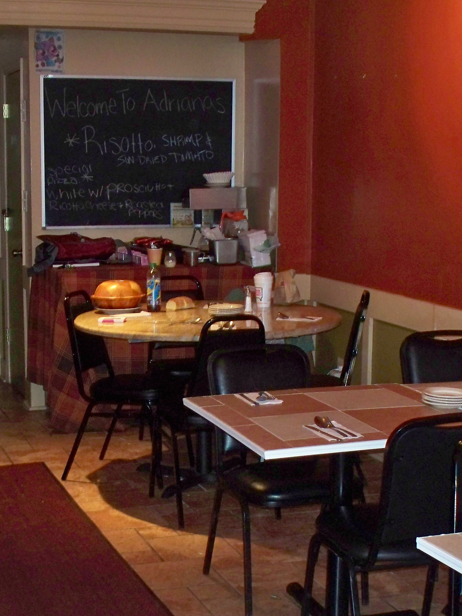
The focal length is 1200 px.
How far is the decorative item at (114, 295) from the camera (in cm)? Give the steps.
Opposite edges: (91, 296), (144, 296)
Physical size ≈ 29.0 cm
Size in the image = 144 − 91 = 53 px
Depth = focal length × physical size ÷ size in the image = 1200 × 29.0 ÷ 53 = 656.6 cm
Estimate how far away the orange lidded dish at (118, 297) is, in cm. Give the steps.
Opposite edges: (91, 296), (144, 296)
Physical size ≈ 29.1 cm
Size in the image = 144 − 91 = 53 px
Depth = focal length × physical size ÷ size in the image = 1200 × 29.1 ÷ 53 = 658.9 cm
